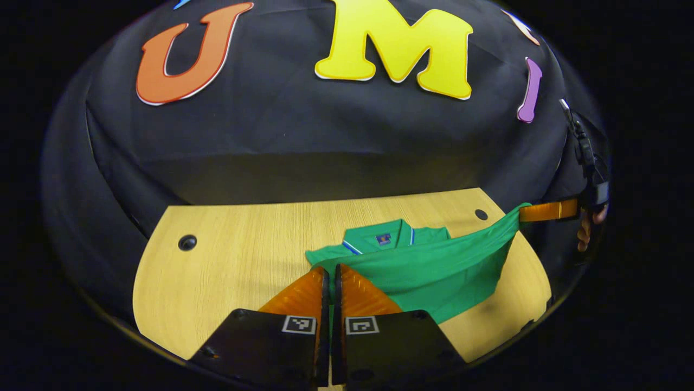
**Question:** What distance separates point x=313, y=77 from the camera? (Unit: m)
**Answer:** 0.179 m

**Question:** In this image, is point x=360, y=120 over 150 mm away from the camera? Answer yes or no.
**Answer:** yes

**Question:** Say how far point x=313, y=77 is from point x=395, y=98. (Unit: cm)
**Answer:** 12.5 cm

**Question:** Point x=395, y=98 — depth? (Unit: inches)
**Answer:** 8.5 in

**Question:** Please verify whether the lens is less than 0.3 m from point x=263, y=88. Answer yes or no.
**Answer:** yes

